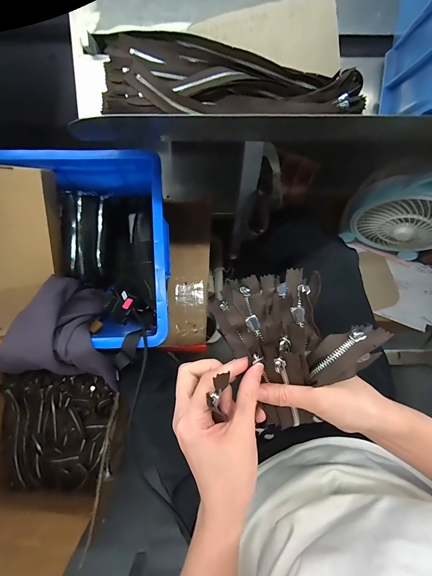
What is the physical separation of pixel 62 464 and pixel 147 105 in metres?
0.97

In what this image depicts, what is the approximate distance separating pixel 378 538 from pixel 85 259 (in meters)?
0.58

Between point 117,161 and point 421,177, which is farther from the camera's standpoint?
point 117,161

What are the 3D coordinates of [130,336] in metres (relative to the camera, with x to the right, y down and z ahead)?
(-0.146, 0.082, 0.479)

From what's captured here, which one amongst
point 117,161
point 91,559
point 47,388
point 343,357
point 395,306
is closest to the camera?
point 343,357

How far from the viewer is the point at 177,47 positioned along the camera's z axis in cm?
40.3

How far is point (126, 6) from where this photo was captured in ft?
1.30

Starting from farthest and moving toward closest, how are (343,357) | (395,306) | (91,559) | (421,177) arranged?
(91,559), (395,306), (421,177), (343,357)

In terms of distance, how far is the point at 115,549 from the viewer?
1.22 metres

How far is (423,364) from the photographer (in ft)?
3.05

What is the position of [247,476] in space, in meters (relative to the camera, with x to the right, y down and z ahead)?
(0.024, 0.145, 0.215)

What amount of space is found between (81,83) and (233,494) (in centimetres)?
55.4

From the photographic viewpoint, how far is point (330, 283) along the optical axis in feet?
1.41

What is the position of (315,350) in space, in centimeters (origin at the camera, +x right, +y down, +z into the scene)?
(8.8, 5.5, 24.6)

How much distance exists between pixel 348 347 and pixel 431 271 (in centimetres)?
60.7

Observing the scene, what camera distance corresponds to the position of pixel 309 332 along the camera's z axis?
245 millimetres

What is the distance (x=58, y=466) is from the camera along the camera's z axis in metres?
0.83

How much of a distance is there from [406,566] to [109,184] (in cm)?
68.0

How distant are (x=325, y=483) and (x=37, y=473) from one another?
0.89m

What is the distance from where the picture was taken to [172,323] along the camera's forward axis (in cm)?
69.6

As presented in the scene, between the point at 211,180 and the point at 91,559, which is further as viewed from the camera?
the point at 91,559

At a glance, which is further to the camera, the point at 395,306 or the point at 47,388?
the point at 47,388

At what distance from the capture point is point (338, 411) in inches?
9.35
